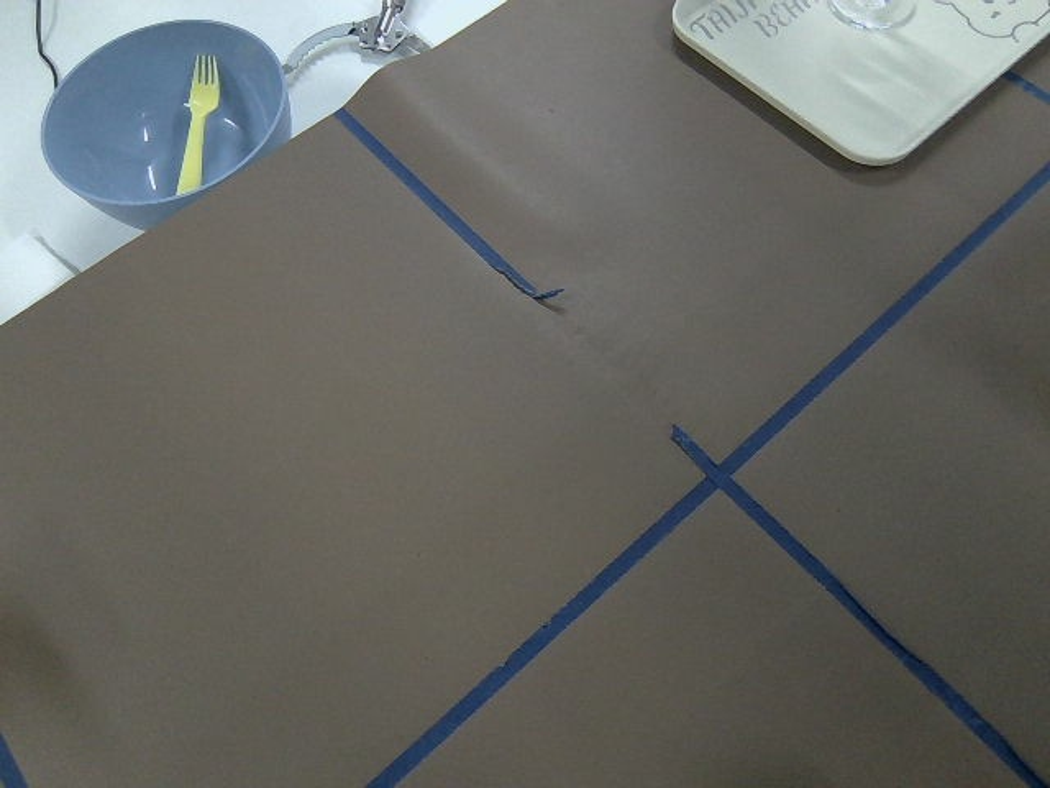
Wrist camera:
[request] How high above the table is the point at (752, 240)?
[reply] Its height is 0.000 m.
